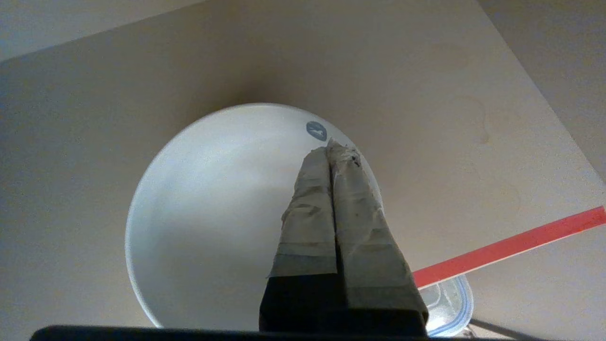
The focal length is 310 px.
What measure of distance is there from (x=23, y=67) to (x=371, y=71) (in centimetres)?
27.6

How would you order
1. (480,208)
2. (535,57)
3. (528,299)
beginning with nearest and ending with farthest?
(480,208), (535,57), (528,299)

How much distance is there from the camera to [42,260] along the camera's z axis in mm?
200

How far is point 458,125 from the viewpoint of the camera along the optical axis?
0.216m

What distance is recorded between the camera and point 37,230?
205 mm

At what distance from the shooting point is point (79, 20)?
239 mm

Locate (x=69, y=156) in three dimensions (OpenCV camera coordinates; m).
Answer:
(-0.169, -0.010, 0.218)

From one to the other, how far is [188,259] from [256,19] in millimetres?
192

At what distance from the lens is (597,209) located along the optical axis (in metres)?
0.187

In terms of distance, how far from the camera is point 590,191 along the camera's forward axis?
19.2cm

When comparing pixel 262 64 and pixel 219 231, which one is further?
pixel 262 64

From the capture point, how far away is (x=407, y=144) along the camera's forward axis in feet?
0.703

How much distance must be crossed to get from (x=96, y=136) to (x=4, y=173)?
70 millimetres

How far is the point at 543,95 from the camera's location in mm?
219

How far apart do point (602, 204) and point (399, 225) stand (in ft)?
0.419

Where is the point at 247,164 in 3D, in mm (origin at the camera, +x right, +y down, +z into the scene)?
(-34, -4, 185)

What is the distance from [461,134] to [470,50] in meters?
0.072

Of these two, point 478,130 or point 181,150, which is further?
point 478,130

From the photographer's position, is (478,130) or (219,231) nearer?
(219,231)

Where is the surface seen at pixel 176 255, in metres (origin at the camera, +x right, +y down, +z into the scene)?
(-0.067, 0.045, 0.159)

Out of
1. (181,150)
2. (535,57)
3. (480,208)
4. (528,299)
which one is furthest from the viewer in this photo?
(528,299)

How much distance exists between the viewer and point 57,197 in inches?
8.30

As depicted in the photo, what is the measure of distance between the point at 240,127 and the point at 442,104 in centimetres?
14.8
